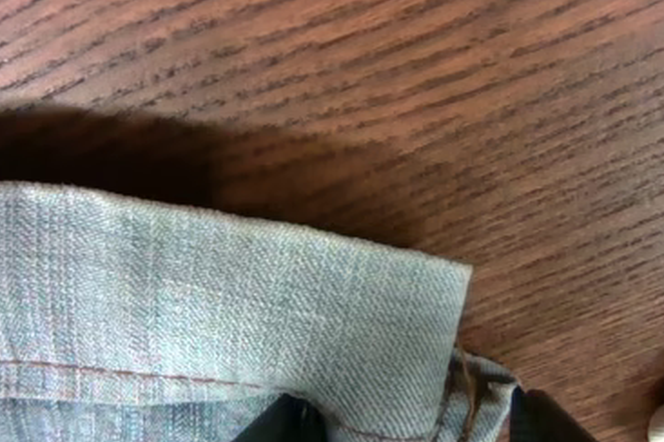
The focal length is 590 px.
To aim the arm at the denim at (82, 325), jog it 5.5 cm to the left and 1.2 cm up.
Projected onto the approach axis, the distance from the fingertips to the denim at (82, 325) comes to 0.7 cm.
